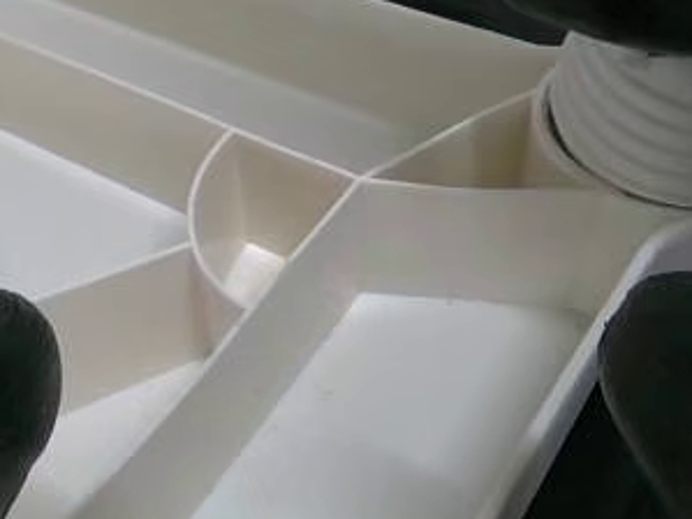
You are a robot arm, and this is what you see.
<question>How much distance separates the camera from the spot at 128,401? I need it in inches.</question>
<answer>About 7.4 inches</answer>
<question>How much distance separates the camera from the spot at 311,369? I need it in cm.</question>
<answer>About 18.6 centimetres</answer>
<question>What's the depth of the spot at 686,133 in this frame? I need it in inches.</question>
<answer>About 6.0 inches</answer>
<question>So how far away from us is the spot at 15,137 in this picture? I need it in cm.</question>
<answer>About 23.5 centimetres</answer>
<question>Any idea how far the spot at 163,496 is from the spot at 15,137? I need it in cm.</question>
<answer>About 11.6 centimetres</answer>
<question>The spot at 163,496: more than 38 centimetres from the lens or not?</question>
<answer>Nope</answer>
